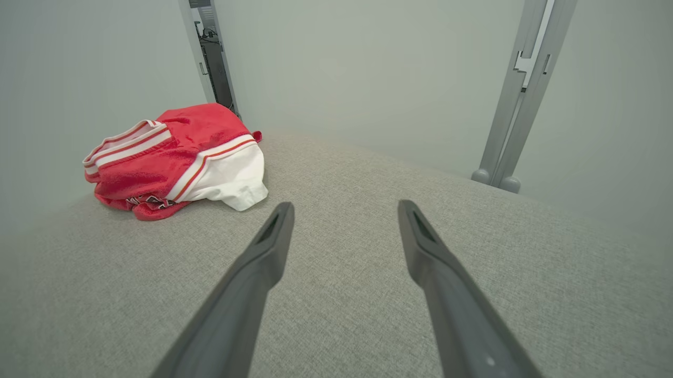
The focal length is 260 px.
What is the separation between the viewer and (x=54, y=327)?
202mm

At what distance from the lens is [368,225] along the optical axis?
267 mm

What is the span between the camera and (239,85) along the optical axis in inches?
41.47

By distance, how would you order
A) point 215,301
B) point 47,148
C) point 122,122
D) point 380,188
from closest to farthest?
point 215,301 < point 380,188 < point 47,148 < point 122,122

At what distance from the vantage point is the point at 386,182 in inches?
13.46

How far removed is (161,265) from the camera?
24.0cm

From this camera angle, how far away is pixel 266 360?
0.168m

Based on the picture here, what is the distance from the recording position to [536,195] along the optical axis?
578 mm

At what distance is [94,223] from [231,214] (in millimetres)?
173

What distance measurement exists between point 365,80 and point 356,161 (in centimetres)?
40.6

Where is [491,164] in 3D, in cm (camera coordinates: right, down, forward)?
(37.4, -5.9, 61.2)

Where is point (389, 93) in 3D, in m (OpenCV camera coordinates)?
(0.146, -0.255, 0.688)

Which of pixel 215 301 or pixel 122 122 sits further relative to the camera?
pixel 122 122

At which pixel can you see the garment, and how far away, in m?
(173, 158), 0.298 m

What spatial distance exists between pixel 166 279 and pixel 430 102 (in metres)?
0.632

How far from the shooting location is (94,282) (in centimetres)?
23.3

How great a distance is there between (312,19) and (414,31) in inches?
12.06

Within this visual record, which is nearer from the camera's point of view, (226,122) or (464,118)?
(226,122)
